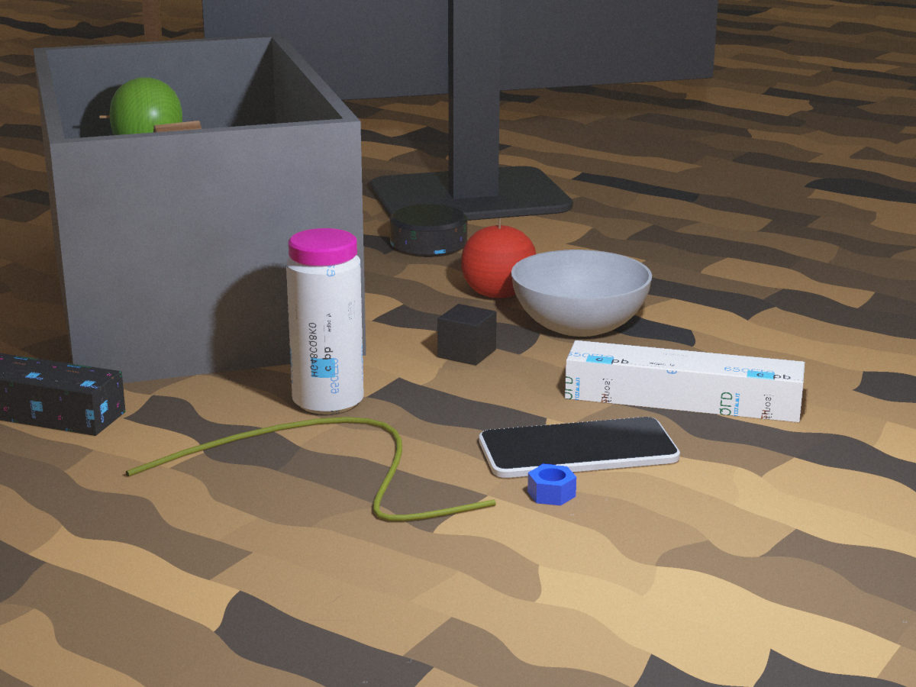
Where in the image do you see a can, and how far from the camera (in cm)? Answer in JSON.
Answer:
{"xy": [428, 230], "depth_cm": 162.7}

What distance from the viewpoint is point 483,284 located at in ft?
4.927

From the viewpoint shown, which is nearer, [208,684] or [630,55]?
[208,684]

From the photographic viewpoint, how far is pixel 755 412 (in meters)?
1.275

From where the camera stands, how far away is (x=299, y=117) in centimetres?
152.5

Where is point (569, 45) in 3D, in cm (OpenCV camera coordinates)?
(13.1, -35.0, 179.0)

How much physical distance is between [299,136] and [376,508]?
0.355 m

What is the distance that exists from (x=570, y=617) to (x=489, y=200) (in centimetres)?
86.7

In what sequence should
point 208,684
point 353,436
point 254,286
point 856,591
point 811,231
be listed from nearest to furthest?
point 208,684, point 856,591, point 353,436, point 254,286, point 811,231

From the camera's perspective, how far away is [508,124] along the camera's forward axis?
2148mm

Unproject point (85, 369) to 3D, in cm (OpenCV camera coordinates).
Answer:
(-31.1, 2.1, 127.4)

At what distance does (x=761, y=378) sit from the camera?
4.142 feet

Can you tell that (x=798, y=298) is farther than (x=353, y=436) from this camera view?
Yes

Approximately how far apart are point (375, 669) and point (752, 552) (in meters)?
0.296

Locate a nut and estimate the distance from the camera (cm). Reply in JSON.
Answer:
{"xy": [552, 484], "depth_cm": 113.5}

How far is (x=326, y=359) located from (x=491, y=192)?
0.601 m

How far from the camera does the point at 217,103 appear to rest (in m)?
1.644

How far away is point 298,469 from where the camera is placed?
1192 millimetres

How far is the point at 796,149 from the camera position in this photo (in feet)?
6.665
